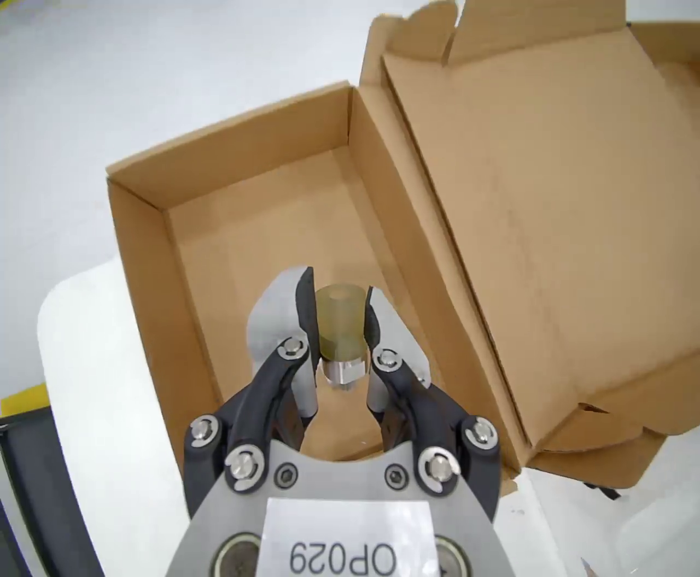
Q1. Estimate the distance from the camera to the point at x=365, y=414.
A1. About 23.3 cm

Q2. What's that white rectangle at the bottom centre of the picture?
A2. It is a white label with the upside-down text "OP029" on it.

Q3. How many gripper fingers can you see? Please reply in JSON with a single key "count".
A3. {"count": 2}

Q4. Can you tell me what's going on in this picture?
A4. A two-fingered gripper is positioned around a small yellowish translucent cylinder with a silver metal end, above an open cardboard box on a white surface.

Q5. Taking 39 cm as the threshold, is the open brown cardboard box near x=229, y=141 beyond it from the camera? (yes/no)
A5. No

Q6. What's the distance between the open brown cardboard box near x=229, y=141 and the point at x=365, y=414?
A6. About 26.1 cm

